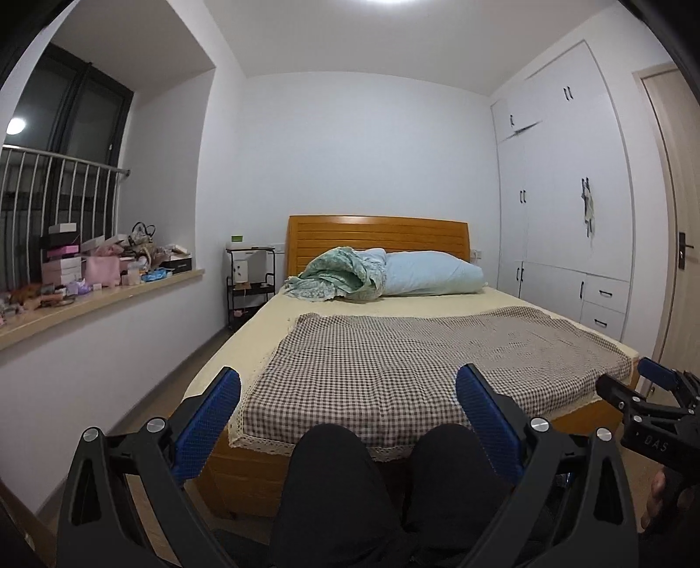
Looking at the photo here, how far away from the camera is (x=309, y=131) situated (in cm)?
215.2

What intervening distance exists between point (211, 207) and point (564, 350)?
7.516 feet

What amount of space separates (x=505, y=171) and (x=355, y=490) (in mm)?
2948

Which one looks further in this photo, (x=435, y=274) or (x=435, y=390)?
(x=435, y=274)

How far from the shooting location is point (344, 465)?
34.2 centimetres

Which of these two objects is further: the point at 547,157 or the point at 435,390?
the point at 547,157

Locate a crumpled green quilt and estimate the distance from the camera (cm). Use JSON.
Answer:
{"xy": [337, 275], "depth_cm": 156.6}

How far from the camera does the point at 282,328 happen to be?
3.392 feet

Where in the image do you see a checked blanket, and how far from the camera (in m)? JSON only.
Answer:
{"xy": [416, 362], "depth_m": 0.725}

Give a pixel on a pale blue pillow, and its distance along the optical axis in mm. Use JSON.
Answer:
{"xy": [432, 272], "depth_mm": 1769}

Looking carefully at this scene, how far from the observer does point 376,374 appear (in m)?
0.669

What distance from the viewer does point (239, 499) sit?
0.514 metres

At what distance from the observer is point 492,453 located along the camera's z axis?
0.081 m

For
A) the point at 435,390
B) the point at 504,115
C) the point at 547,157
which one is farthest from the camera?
the point at 504,115

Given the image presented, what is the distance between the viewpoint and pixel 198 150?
147.1 centimetres

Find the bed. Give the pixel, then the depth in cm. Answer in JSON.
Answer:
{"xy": [437, 349], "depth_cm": 85.0}

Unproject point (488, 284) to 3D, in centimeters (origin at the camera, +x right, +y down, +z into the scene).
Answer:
(148.2, -10.4, 254.6)

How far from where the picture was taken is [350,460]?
354 mm

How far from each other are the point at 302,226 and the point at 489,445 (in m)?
2.298

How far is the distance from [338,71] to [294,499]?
3100 millimetres

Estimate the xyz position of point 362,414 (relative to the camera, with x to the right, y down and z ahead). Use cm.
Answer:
(3.3, 24.5, 51.1)

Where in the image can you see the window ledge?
(109, 297)
